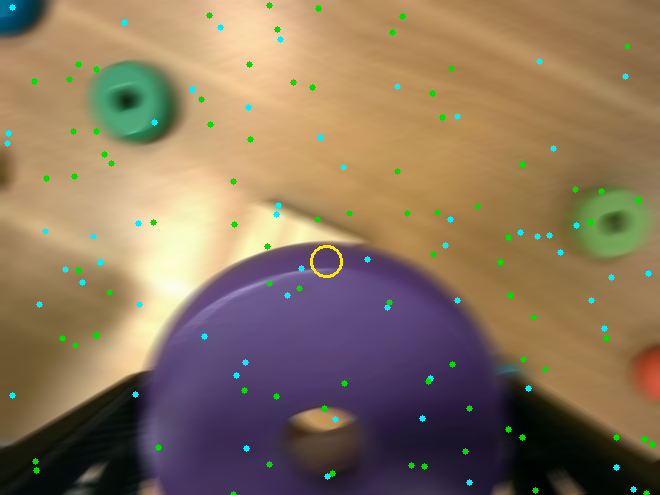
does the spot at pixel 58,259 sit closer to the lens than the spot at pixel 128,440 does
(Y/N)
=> N
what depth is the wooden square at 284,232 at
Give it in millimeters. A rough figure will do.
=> 295
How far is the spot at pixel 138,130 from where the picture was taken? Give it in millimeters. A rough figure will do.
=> 288
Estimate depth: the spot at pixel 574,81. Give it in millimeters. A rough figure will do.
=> 302
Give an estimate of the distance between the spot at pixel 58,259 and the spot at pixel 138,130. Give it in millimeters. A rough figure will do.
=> 125
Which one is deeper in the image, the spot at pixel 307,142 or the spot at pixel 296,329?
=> spot at pixel 307,142
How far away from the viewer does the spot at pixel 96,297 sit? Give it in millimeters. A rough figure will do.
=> 319
